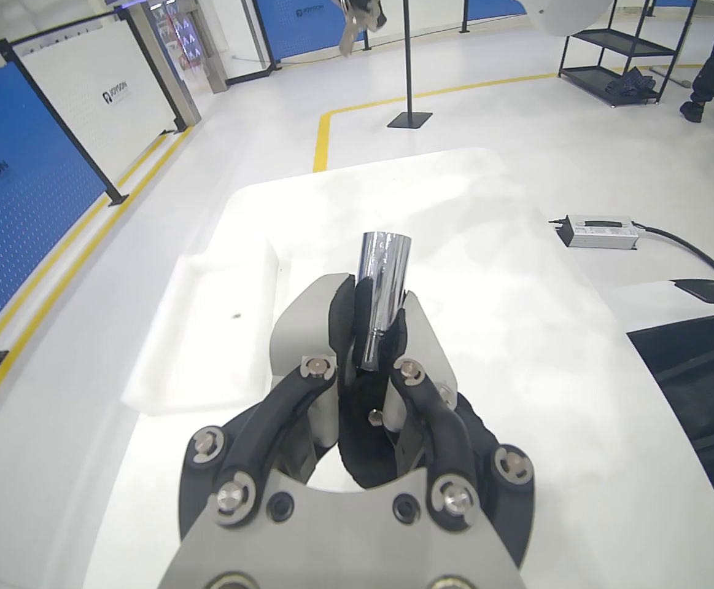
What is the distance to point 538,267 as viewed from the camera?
1.359 feet

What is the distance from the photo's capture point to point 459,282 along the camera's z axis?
416 millimetres

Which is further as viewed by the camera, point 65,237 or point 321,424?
point 65,237

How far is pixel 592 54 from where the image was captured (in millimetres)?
2702

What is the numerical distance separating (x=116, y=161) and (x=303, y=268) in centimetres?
301.0

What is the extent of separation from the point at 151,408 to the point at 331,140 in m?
2.48

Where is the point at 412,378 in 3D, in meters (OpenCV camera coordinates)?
(0.017, 0.025, 0.088)

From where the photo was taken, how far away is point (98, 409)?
1065mm

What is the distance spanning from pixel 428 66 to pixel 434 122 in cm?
156.9

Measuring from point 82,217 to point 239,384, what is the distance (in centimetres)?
275.9

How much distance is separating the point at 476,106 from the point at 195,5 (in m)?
3.92

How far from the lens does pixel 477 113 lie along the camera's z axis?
228.6 cm

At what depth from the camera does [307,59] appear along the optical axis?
4.29 m

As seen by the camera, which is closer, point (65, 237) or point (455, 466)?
point (455, 466)

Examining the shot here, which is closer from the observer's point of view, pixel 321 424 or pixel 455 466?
pixel 455 466

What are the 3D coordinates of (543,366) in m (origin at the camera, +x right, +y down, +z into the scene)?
(0.206, 0.079, 0.323)

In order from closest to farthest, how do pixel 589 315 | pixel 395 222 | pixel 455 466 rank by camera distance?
pixel 455 466 → pixel 589 315 → pixel 395 222

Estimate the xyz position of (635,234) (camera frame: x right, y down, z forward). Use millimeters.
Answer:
(1129, -245, 1170)

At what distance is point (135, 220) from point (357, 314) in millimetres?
2609

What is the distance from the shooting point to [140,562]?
0.25 m

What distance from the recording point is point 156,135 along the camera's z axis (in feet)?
9.63

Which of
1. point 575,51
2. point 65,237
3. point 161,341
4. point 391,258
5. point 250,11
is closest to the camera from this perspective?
point 391,258

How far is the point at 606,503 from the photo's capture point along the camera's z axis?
0.23 m
